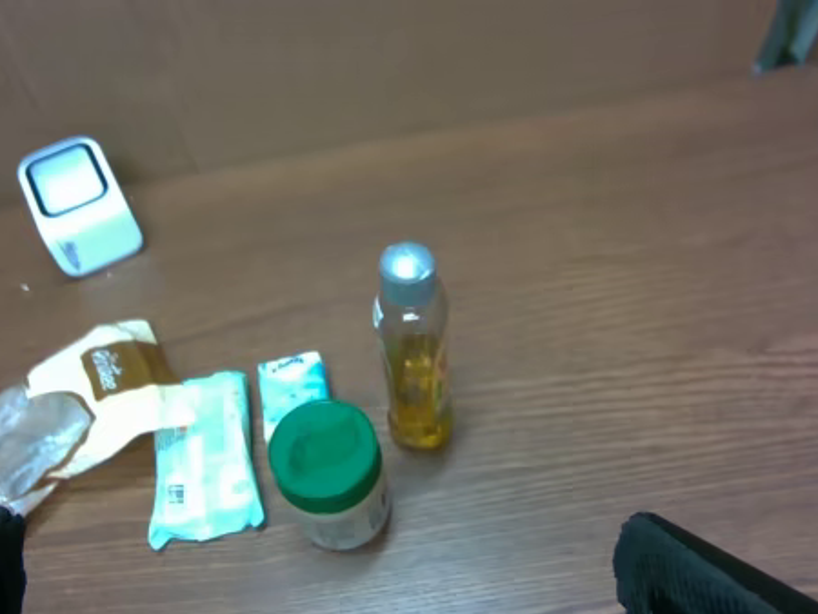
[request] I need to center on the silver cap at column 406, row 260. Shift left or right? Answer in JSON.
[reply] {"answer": "right"}
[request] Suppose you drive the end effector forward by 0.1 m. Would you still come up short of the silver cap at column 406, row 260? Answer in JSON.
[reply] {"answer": true}
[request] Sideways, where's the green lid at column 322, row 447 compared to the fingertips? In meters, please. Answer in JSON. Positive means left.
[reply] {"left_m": 0.009}
